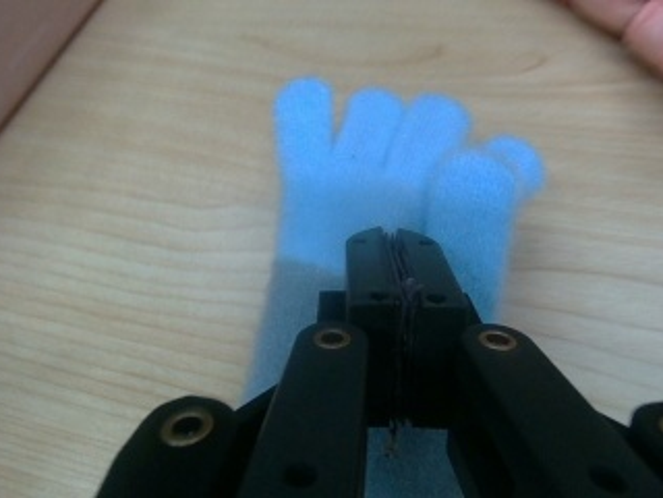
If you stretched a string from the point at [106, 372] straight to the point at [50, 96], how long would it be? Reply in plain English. As the crow flies, the point at [106, 372] to the point at [50, 96] is 15.1 cm.
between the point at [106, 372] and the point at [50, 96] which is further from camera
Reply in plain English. Depth comparison of the point at [106, 372] and the point at [50, 96]: the farther is the point at [50, 96].
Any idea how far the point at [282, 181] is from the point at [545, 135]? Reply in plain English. Measured in 3D, the distance from the point at [282, 181] to the point at [545, 135] is 10.0 cm.
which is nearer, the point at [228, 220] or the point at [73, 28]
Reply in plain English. Of the point at [73, 28] and the point at [228, 220], the one nearer the lens is the point at [228, 220].
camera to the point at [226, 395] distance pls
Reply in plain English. The point at [226, 395] sits 13.3 cm from the camera.
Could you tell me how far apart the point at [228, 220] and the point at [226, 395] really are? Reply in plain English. In the real scene, the point at [228, 220] and the point at [226, 395] are separated by 6.5 cm, point to point.
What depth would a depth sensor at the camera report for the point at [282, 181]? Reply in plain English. The camera is separated from the point at [282, 181] by 17.4 cm.
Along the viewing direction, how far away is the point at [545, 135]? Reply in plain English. Looking through the camera, the point at [545, 135] is about 16.4 cm away.
